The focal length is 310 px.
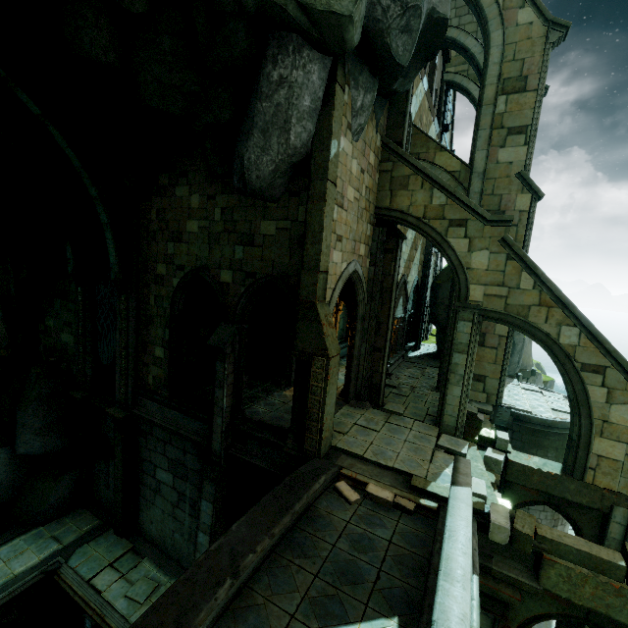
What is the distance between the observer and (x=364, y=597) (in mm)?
5156

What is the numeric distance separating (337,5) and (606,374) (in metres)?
11.9

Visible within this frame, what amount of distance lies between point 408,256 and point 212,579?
56.1ft

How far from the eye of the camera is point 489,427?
12.9 metres

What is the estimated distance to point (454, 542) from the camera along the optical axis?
4461 mm

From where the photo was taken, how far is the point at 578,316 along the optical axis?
9266 millimetres

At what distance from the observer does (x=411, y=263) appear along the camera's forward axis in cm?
1953

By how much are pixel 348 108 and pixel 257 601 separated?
11.1m

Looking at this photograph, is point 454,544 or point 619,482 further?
point 619,482

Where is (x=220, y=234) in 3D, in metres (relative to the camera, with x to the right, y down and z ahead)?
(-3.10, -2.64, 10.38)

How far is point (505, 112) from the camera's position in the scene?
13258 mm

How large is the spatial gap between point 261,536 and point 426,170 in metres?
11.4

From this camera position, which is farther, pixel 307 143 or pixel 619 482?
pixel 619 482

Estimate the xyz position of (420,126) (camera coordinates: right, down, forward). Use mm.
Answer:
(5610, -9902, 16547)

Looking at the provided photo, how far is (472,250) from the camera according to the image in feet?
34.5

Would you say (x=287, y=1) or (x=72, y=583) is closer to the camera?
(x=287, y=1)

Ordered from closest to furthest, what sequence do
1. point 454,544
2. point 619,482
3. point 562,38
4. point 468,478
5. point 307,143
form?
1. point 454,544
2. point 468,478
3. point 307,143
4. point 619,482
5. point 562,38

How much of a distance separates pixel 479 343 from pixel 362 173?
30.9ft

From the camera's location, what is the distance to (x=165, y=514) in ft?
42.1

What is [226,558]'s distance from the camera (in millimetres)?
5230

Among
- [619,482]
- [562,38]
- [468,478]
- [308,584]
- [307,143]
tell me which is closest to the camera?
[308,584]

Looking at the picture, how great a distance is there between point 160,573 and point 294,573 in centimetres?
1069

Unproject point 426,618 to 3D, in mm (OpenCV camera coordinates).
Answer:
(1645, 4461, 4598)
